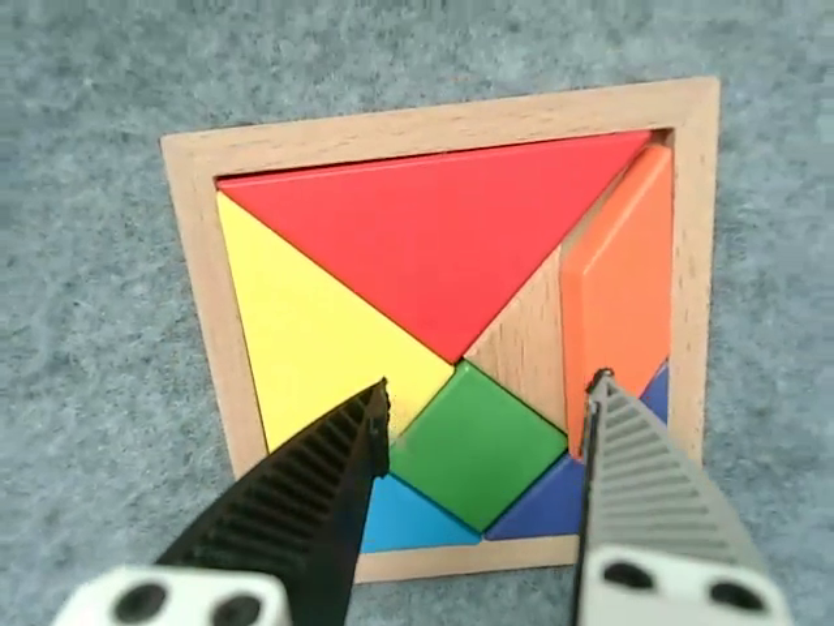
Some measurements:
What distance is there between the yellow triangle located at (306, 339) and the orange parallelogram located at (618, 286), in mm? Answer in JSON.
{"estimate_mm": 74}

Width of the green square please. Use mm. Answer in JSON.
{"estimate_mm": 35}

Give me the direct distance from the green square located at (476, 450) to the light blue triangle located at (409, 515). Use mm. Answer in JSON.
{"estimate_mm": 26}

